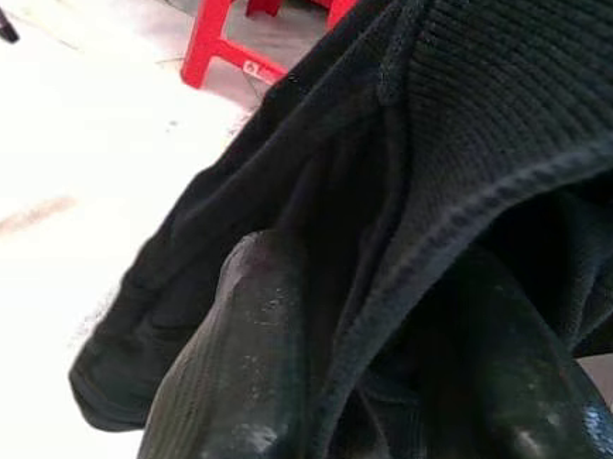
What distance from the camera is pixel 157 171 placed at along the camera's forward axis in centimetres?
97.2

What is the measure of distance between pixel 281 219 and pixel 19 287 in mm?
789

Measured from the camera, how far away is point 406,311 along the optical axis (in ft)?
0.20

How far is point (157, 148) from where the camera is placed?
3.277ft

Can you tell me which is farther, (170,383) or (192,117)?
(192,117)

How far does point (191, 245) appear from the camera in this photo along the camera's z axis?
0.436ft

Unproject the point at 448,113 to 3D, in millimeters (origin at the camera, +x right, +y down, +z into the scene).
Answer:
(17, -14, 68)

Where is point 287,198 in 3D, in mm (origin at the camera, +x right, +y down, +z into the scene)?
(-4, -6, 110)

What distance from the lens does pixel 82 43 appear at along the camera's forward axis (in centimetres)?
108.9

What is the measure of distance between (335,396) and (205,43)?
3.523 feet

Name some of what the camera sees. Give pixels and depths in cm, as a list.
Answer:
- black garment (536, 92): 5.9 cm

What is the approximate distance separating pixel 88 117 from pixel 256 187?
0.97m

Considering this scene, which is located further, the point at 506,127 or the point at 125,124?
the point at 125,124

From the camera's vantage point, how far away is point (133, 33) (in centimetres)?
114.6

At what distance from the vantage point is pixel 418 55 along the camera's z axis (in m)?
0.07

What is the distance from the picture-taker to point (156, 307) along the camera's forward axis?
6.05 inches

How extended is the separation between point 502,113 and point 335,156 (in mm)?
37
